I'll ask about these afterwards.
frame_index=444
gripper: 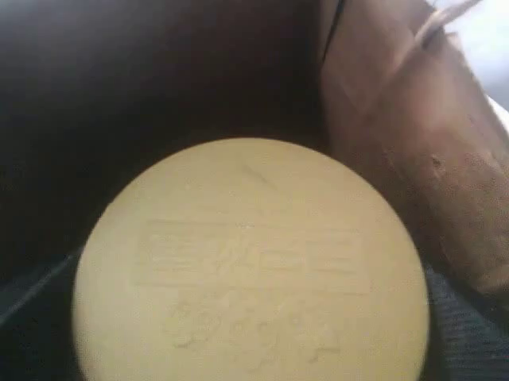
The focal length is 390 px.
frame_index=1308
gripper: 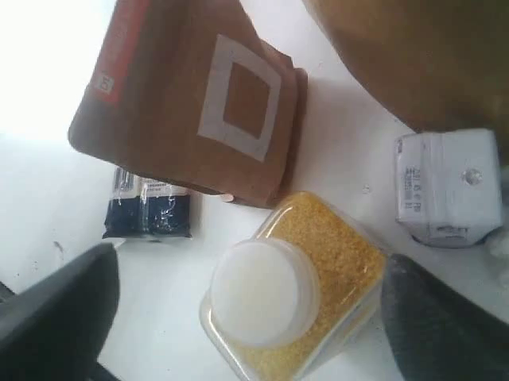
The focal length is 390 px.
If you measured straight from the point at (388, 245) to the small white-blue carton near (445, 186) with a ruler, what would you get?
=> 0.110 m
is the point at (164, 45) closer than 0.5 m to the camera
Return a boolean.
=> True
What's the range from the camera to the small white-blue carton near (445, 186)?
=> 0.174 m
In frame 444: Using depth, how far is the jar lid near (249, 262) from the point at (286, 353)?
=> 0.016 m
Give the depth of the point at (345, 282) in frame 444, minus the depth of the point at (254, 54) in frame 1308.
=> -0.187 m
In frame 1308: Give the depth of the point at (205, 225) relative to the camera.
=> 0.348 m
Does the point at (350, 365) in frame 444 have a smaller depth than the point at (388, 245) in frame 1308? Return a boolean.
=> True
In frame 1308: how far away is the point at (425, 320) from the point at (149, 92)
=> 0.165 m
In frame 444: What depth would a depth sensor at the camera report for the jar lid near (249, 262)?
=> 0.071 m
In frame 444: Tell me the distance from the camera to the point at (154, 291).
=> 0.067 m
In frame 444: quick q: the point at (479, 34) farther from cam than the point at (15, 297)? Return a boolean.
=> True
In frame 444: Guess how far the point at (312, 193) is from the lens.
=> 0.080 m
